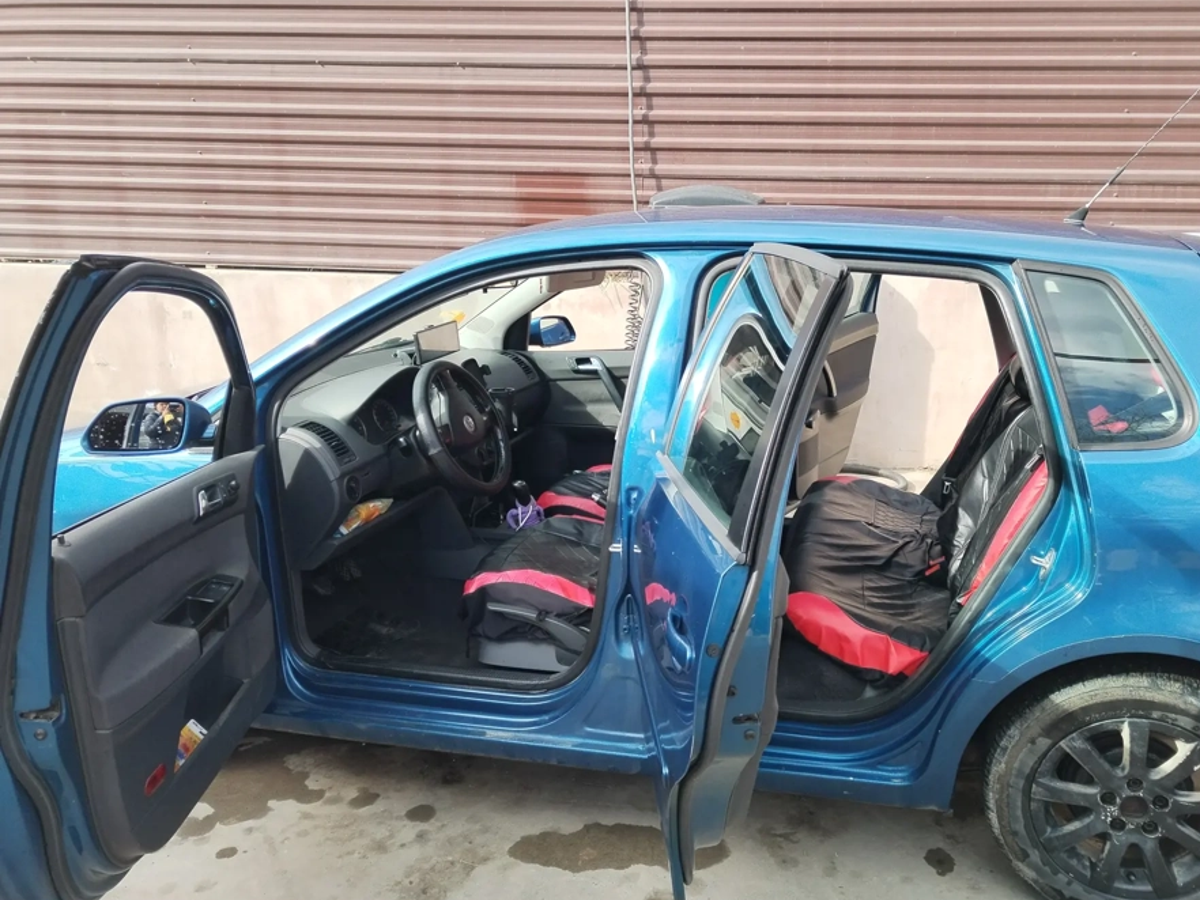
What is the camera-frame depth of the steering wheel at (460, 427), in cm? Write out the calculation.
Edges: (451, 362), (470, 494)
Physical size across the view ≈ 35.5 cm
Apparent size = √((470 - 451)² + (494 - 362)²) = 133 px
Focal length ≈ 1020 px
Distance = focal length · physical size / apparent size = 1020 · 35.5 / 133 = 272.3 cm
